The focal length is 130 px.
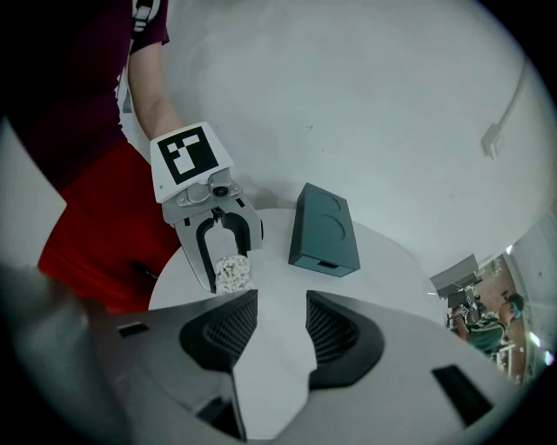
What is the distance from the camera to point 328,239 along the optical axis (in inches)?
11.04

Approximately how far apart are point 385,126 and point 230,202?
383mm

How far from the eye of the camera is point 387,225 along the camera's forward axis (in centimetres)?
45.3

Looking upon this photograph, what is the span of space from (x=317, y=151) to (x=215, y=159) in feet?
0.913

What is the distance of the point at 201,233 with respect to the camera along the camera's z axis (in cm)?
14.8

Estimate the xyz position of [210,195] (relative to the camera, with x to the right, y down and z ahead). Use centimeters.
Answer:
(-8.4, -3.3, 14.3)

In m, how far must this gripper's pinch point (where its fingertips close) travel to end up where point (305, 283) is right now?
0.197

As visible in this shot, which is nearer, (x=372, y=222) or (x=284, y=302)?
(x=284, y=302)

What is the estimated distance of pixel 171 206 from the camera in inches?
5.04

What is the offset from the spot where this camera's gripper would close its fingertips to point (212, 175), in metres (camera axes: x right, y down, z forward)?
(-0.070, -0.108, 0.026)

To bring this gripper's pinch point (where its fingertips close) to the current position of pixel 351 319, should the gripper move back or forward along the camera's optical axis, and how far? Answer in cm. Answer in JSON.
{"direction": "back", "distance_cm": 4.9}

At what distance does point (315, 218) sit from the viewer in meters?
0.305

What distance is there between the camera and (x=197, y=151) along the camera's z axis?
0.378 feet

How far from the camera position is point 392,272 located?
15.25 inches

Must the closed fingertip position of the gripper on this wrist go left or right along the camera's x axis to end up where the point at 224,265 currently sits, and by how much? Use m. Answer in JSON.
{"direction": "left", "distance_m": 0.054}

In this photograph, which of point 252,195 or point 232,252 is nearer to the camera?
point 232,252

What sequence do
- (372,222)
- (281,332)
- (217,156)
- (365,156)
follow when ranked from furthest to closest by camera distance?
(372,222), (365,156), (281,332), (217,156)

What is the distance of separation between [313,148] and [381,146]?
7.11 inches

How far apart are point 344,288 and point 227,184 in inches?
13.52

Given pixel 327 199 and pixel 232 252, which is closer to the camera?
pixel 232 252

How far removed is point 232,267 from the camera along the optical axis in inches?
5.19

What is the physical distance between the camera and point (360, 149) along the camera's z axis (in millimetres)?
284

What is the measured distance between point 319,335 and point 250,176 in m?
0.431

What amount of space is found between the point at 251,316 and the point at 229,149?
41.5cm

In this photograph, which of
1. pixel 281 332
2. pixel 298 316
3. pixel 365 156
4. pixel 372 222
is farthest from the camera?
pixel 372 222

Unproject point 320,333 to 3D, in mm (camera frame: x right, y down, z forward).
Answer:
(30, 83, 80)

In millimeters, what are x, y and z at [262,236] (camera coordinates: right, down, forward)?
(-27, 19, 189)
